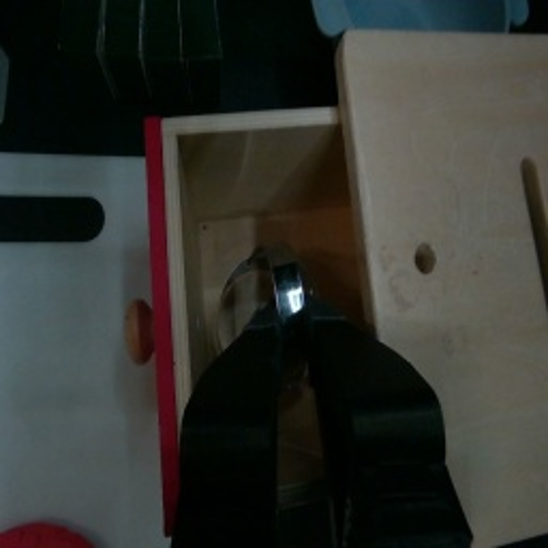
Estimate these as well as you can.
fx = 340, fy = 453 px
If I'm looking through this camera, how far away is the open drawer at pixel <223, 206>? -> 0.196 meters
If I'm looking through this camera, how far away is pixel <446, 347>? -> 0.118 meters
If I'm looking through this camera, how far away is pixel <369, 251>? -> 0.123 meters
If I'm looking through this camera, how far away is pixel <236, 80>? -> 0.239 meters
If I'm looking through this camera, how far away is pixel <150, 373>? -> 0.198 meters
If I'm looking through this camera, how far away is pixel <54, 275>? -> 0.198 meters
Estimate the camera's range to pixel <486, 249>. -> 0.126 meters
